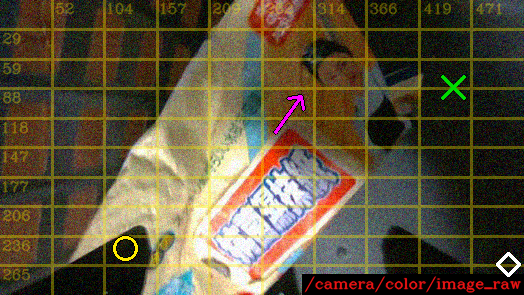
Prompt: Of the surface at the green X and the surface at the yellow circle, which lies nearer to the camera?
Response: That's the surface at the yellow circle.

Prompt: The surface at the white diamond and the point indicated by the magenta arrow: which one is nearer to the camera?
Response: It looks like the point indicated by the magenta arrow is nearer.

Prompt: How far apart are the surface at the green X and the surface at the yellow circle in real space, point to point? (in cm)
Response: Just about 18.9 cm.

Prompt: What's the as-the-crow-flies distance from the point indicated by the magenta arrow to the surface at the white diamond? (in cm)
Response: 17.0 cm

